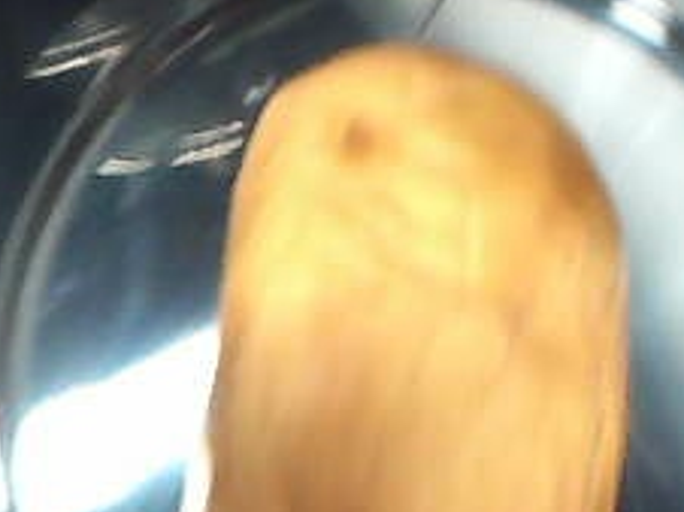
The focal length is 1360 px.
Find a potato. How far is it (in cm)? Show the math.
Pixel: (407, 428)
Edges: (206, 413), (623, 473)
Span in pixels = √((623 − 206)² + (473 − 413)²) = 421 px
Real span ≈ 4.8 cm
Depth = focal length × real span / span in pixels = 1360 × 4.8 / 421 = 15.5 cm
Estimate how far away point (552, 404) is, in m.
0.15
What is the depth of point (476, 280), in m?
0.15
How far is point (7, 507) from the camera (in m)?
0.20
